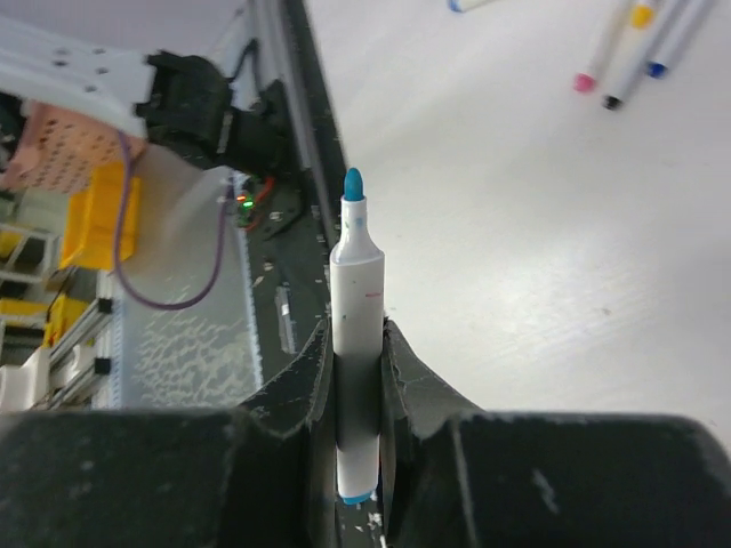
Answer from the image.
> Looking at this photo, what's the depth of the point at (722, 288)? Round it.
22cm
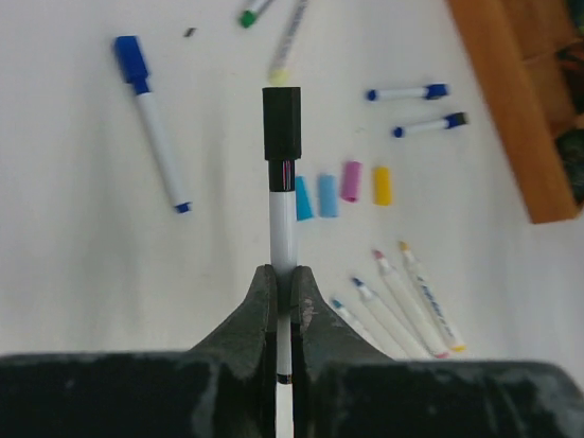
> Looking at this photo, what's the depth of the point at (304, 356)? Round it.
7cm
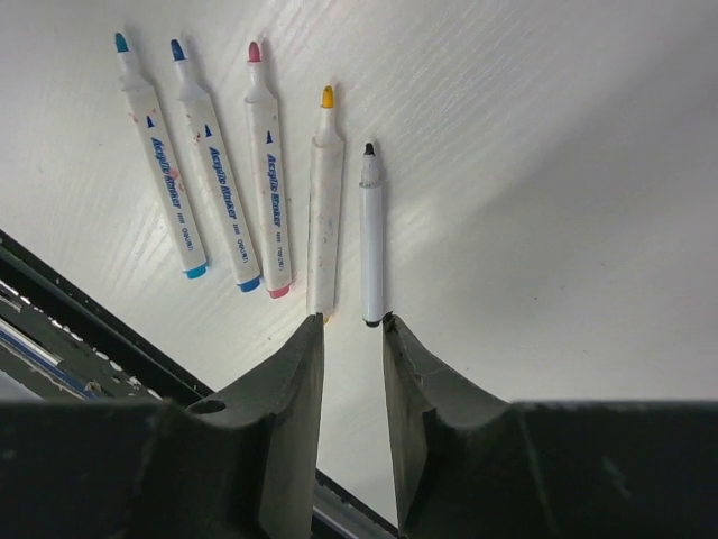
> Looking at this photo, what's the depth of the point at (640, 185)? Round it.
15cm
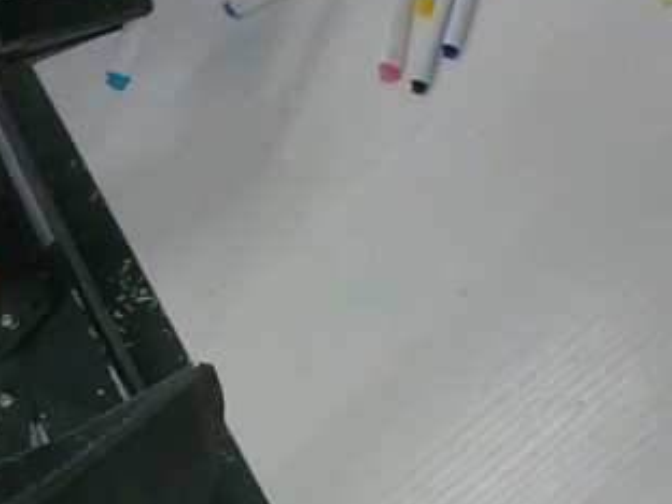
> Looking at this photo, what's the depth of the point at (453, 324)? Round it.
42cm
